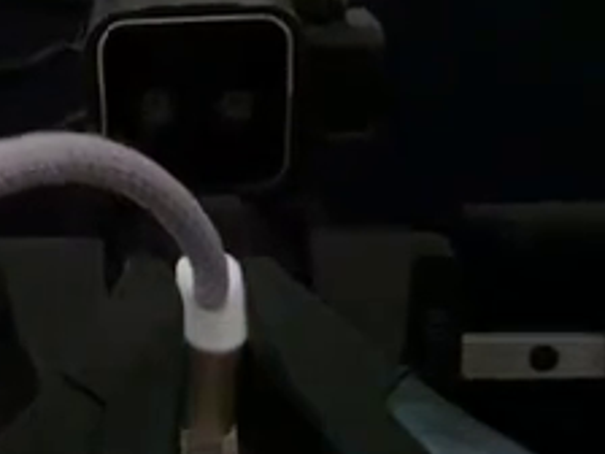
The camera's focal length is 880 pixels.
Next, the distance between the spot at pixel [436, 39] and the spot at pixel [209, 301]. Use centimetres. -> 114.0 cm
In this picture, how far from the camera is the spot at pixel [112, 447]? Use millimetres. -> 62 mm
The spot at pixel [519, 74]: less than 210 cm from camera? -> Yep
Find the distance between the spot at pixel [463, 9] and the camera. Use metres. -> 1.185 m
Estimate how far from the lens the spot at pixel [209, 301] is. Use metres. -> 0.092 m
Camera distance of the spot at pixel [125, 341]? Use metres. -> 0.080 m
